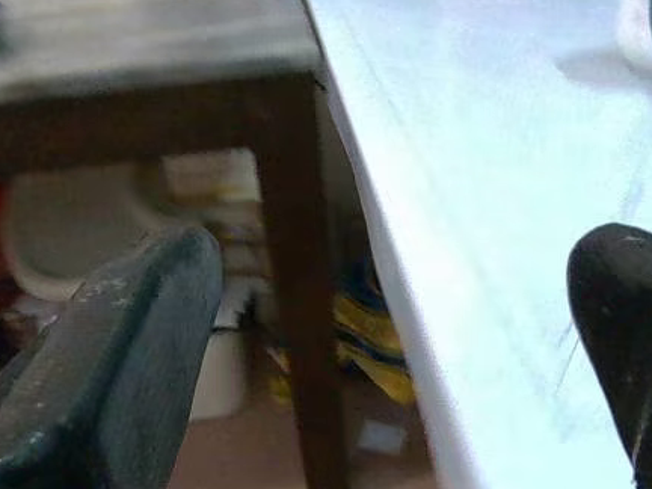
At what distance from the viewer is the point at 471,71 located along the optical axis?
41.1cm

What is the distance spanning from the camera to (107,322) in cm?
7.0

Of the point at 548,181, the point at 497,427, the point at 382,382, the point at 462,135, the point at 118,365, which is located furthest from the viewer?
the point at 382,382

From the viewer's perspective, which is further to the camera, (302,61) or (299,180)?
(299,180)

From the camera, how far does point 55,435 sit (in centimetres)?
5.9

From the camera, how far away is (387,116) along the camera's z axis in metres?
0.36

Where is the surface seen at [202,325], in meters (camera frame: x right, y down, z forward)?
(-0.019, 0.013, 0.097)

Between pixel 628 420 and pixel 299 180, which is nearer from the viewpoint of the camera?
pixel 628 420

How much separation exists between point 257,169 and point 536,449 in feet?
1.42

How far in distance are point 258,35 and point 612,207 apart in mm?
345

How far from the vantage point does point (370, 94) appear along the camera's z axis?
15.47 inches

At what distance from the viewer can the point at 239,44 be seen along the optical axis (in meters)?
0.50

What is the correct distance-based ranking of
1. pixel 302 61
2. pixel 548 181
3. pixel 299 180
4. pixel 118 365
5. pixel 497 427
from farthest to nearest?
pixel 299 180 → pixel 302 61 → pixel 548 181 → pixel 497 427 → pixel 118 365

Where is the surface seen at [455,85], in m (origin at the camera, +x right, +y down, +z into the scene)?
(0.085, -0.104, 0.394)

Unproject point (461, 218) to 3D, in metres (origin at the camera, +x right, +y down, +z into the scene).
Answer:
(0.061, -0.011, 0.271)

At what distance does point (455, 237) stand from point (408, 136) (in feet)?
0.33

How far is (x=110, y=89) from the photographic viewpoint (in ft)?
1.60

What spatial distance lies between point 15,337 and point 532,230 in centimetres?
115.5

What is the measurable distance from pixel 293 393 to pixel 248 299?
20.2 centimetres

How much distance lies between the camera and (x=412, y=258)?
25.0 cm

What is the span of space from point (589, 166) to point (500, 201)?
57 millimetres

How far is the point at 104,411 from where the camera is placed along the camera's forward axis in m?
0.06
